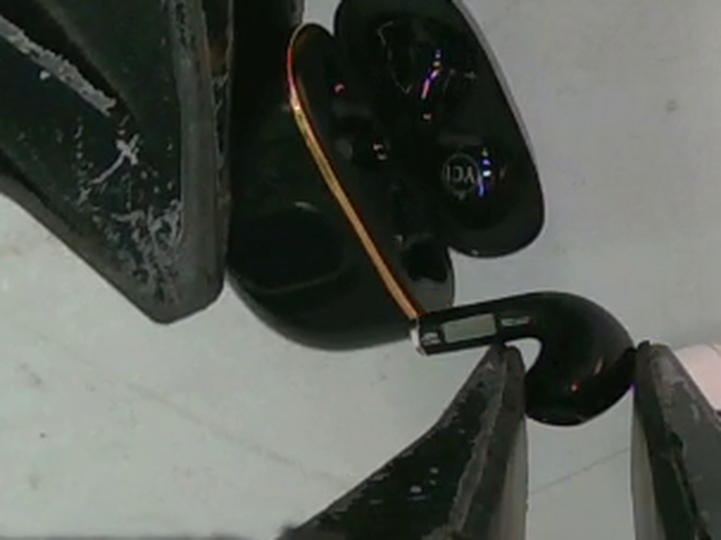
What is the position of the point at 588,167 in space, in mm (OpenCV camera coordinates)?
(80, -36, 350)

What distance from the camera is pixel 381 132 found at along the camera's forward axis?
15.9cm

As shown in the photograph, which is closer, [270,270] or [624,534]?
[270,270]

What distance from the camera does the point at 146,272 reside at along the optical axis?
15.9 centimetres

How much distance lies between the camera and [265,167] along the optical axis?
5.96 inches

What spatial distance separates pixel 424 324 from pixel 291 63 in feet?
0.135

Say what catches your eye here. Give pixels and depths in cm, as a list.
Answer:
- black earbud (574, 350): 13.5 cm

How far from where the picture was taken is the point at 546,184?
344mm

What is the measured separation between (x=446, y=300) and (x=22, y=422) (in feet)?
0.533

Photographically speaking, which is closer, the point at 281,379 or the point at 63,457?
the point at 63,457

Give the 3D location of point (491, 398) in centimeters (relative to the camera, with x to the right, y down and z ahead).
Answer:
(1.5, 1.5, 11.8)

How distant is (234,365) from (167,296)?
15.0 centimetres

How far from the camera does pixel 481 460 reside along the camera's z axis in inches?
3.88

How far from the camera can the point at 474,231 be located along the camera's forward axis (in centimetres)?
17.1

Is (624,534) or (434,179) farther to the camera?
(624,534)

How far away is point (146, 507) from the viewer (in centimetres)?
30.0

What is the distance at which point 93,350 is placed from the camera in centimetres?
29.4

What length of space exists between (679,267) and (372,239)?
24.3 cm
